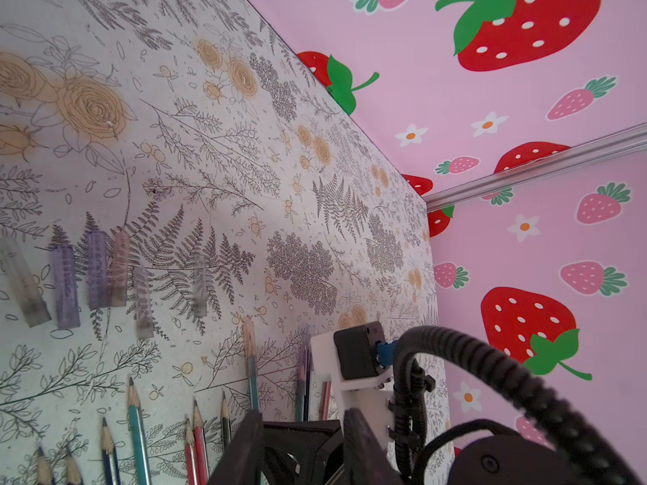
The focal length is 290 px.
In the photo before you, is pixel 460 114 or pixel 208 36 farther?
pixel 460 114

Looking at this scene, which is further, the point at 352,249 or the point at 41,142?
the point at 352,249

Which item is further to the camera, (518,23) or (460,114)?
(460,114)

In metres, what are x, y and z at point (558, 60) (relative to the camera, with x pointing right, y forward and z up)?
(0.371, 0.492, 0.268)

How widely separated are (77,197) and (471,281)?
0.772m

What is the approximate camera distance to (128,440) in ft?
0.556

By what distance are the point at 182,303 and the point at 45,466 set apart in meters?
0.109

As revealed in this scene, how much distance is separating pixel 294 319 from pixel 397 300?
274 mm

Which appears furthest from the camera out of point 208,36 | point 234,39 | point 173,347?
point 234,39

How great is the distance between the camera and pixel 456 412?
2.221 ft

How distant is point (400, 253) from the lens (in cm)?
58.6

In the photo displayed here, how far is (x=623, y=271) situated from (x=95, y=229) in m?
0.830

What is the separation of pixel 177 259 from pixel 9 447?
0.130 m

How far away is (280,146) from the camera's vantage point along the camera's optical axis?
0.355 metres

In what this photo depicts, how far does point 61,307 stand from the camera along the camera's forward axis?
159 mm

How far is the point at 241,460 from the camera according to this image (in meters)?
0.068

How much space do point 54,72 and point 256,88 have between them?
19.8 cm

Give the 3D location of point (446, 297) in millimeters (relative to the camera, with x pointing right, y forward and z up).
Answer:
(313, 758, -135)

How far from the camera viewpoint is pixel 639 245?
58.4 cm

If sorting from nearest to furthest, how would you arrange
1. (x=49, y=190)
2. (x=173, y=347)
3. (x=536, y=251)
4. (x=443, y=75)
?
1. (x=49, y=190)
2. (x=173, y=347)
3. (x=443, y=75)
4. (x=536, y=251)

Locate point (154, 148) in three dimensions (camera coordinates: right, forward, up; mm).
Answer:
(-136, 227, 70)

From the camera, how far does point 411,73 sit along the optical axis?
500mm

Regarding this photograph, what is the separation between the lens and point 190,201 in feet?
0.795
